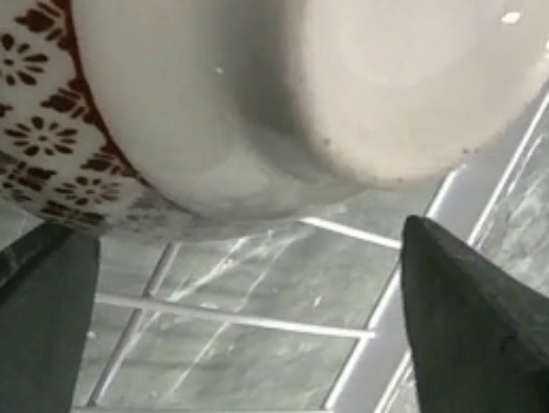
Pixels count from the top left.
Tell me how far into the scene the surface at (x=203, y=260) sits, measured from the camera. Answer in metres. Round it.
0.25 m or so.
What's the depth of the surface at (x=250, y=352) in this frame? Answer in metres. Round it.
That's 0.28 m.
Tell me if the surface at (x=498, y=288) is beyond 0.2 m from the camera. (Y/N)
N
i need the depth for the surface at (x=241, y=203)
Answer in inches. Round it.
Approximately 4 in.
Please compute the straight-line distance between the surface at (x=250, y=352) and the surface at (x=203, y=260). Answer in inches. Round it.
approx 2 in
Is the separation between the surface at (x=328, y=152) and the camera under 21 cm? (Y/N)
Y
